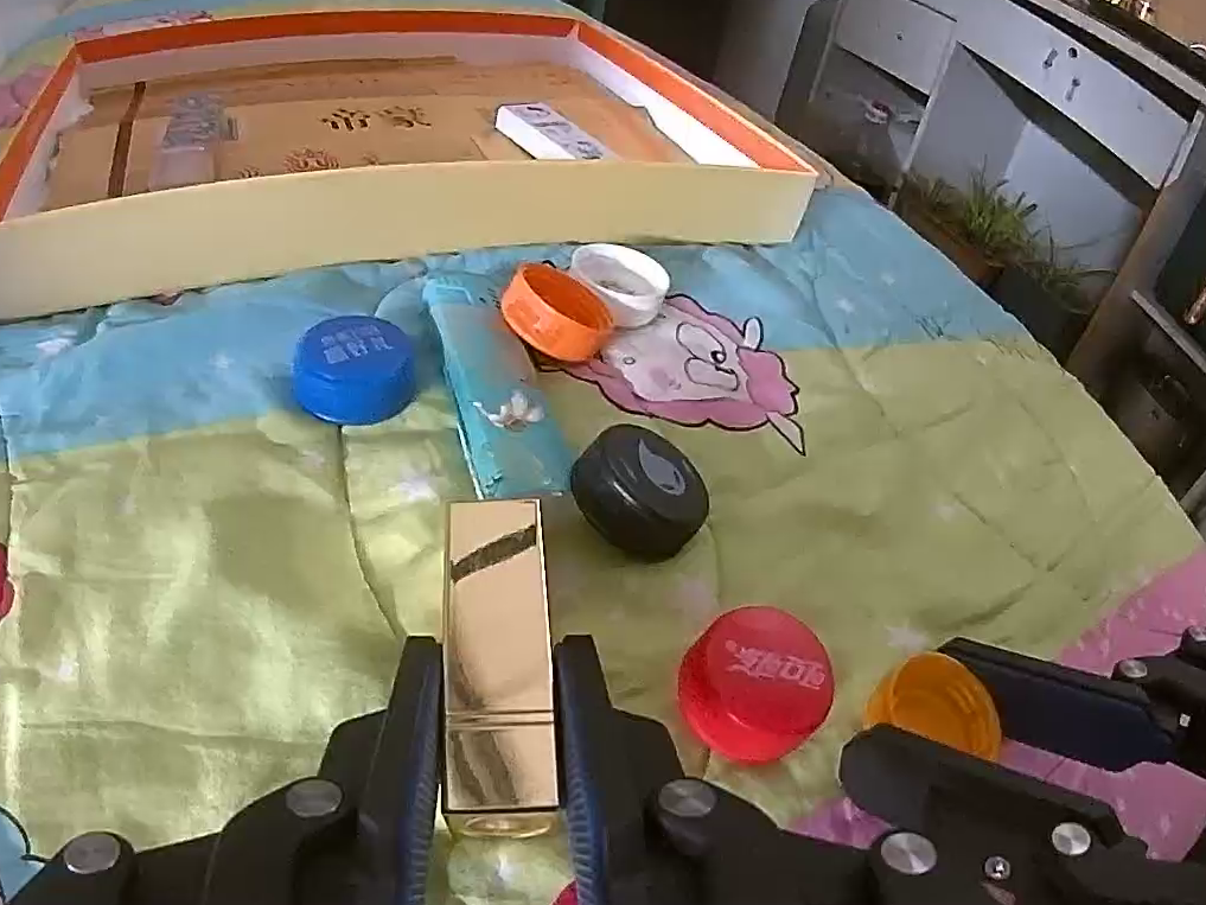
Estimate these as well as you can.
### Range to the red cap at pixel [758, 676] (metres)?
0.123m

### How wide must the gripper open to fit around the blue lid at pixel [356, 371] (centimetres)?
2.9cm

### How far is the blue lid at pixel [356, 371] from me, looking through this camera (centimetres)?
16.6cm

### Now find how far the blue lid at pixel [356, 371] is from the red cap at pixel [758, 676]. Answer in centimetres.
10.9cm

